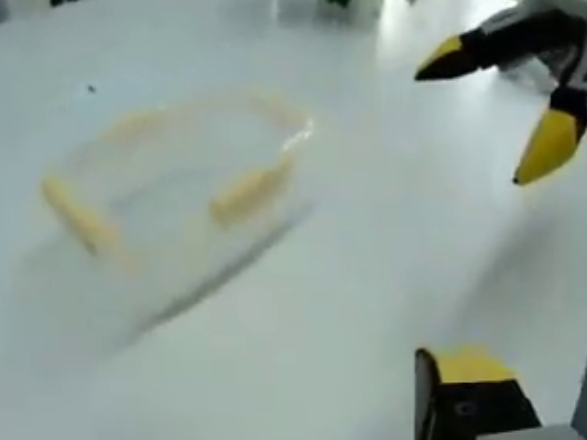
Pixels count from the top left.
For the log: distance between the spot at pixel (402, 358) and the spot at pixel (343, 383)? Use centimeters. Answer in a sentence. From the spot at pixel (402, 358) to the spot at pixel (343, 383) it is 4.1 cm.
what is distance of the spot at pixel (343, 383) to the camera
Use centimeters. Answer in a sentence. Along the camera's viewing axis, the spot at pixel (343, 383) is 21.6 cm out.
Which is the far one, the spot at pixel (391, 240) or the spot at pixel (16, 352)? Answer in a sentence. Of the spot at pixel (391, 240) and the spot at pixel (16, 352), the more remote from the camera is the spot at pixel (391, 240).
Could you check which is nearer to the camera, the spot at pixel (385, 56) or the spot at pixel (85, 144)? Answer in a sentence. In this photo, of the spot at pixel (385, 56) and the spot at pixel (85, 144), the one closer to the camera is the spot at pixel (85, 144).
